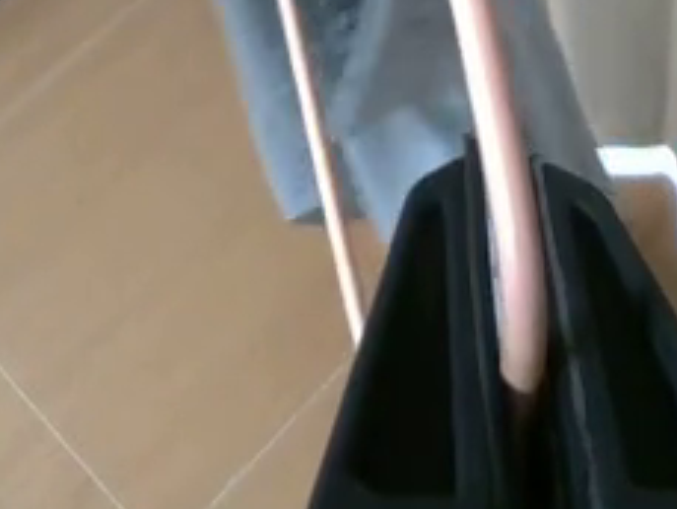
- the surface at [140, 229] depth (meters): 1.481
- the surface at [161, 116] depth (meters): 1.565
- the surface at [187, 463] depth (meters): 1.281
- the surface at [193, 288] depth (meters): 1.403
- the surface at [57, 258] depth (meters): 1.505
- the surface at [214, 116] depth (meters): 1.531
